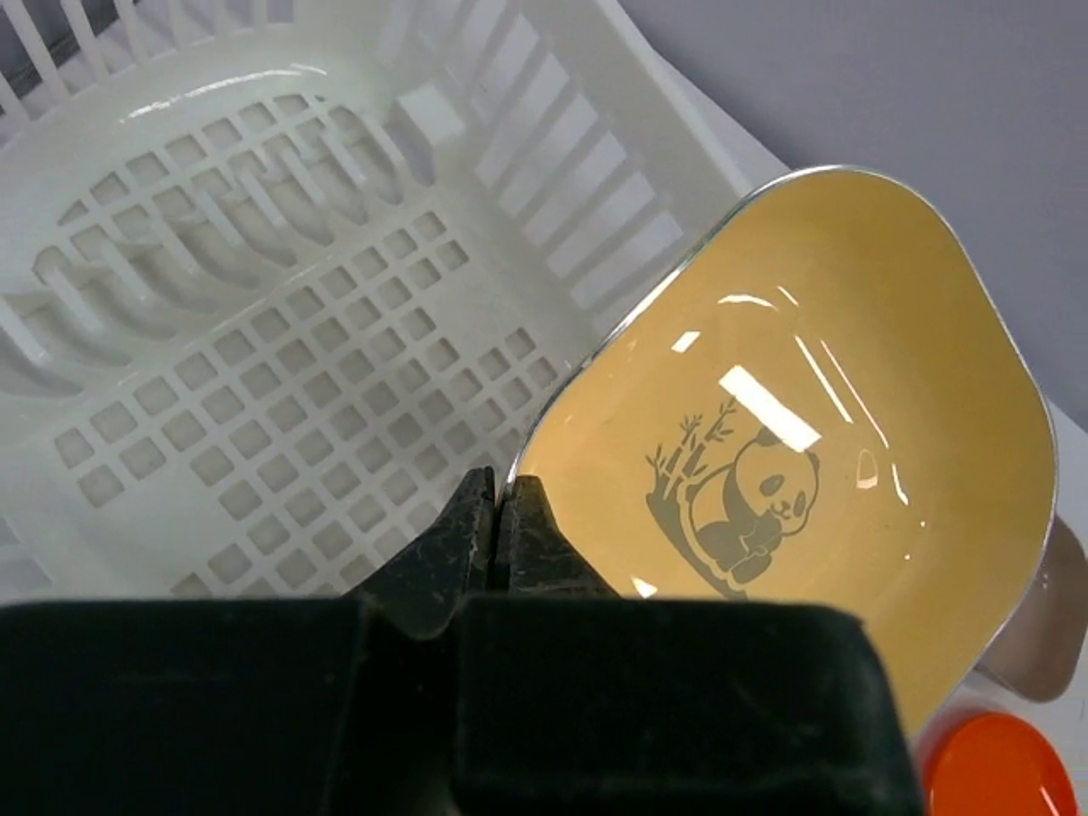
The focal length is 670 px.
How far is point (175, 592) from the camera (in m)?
0.31
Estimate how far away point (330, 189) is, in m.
0.37
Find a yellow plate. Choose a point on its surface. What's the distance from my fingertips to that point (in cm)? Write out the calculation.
Where the fingertips would meet: at (507, 489), depth: about 14.9 cm
Yellow plate: at (799, 442), depth: about 20.2 cm
Forward = object depth - fingertip depth = 20.2 - 14.9 = 5.3 cm
Right of the fingertips: about 8.7 cm
Down from the fingertips: about -0.8 cm
Straight-line distance = sqrt(forward^2 + right^2 + down^2) = sqrt(5.3^2 + 8.7^2 + (-0.8)^2) = 10.2 cm
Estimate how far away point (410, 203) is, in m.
0.39
